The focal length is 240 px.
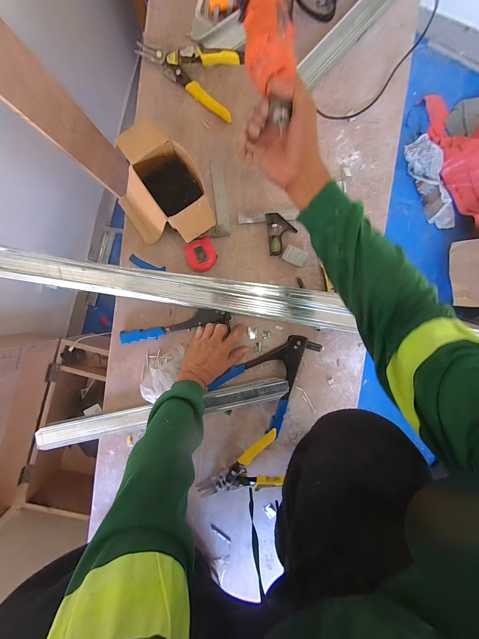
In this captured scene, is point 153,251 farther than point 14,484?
No

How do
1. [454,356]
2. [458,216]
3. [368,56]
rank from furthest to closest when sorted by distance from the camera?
[458,216], [368,56], [454,356]

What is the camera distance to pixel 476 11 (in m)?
1.153

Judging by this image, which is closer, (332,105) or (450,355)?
(450,355)

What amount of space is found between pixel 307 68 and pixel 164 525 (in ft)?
2.719

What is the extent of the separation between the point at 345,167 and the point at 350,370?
0.471m

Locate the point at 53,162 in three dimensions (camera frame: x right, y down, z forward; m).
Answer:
(-0.579, -0.489, 0.752)

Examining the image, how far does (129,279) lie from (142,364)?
197mm

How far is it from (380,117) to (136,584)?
2.852ft

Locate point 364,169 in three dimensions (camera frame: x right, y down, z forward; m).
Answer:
(0.290, -0.347, 0.559)

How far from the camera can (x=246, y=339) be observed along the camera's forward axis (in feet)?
1.852

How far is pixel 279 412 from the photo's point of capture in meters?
0.562

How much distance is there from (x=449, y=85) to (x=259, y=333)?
5.434 ft

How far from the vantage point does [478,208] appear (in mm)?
1181

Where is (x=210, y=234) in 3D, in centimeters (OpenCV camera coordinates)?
(-6.5, -18.8, 53.7)

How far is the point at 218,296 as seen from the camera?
513mm

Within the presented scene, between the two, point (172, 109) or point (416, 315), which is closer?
point (416, 315)

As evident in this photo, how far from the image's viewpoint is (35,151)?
706 mm

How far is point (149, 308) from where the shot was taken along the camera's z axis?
0.540 meters

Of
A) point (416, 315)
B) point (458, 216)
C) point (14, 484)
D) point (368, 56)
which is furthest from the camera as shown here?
point (458, 216)

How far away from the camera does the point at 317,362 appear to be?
582 millimetres

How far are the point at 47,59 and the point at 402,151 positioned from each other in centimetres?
142.1

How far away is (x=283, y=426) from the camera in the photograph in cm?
58.4
